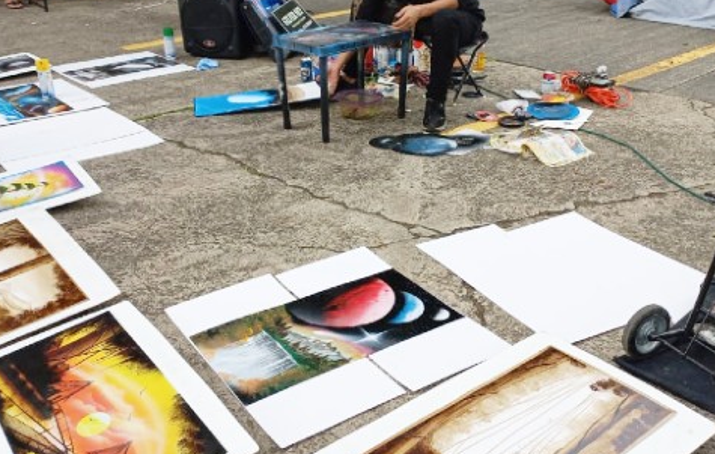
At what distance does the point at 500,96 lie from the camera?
3.88 metres

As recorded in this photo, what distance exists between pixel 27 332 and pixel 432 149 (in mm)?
1901

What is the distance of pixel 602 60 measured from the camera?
4542 mm

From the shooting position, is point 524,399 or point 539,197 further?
point 539,197

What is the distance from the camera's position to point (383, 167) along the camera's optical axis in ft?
9.85

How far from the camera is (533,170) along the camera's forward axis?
9.66 feet

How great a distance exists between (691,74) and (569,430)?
342 cm

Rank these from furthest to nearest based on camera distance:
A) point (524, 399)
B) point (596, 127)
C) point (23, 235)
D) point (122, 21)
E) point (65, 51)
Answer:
point (122, 21) > point (65, 51) > point (596, 127) > point (23, 235) > point (524, 399)

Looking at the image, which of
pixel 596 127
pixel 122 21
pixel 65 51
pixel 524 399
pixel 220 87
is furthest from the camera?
pixel 122 21

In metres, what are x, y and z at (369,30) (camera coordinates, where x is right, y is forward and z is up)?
(0.06, 3.30, 0.95)

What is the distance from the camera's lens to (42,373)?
173cm

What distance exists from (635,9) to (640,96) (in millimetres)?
2351

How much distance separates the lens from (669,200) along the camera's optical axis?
2.67m

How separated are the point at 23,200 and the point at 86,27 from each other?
3.61 metres

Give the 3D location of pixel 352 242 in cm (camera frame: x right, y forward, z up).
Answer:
(-2, 239, -5)

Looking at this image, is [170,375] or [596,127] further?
[596,127]

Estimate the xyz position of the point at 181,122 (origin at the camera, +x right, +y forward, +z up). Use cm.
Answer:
(-91, 357, 54)

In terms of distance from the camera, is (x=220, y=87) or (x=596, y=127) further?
(x=220, y=87)

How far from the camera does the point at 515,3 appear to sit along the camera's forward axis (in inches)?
261

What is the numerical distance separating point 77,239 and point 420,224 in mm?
1213

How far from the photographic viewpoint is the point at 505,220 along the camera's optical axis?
8.34ft

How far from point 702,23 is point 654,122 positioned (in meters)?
2.52

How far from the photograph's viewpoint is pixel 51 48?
5.05 m
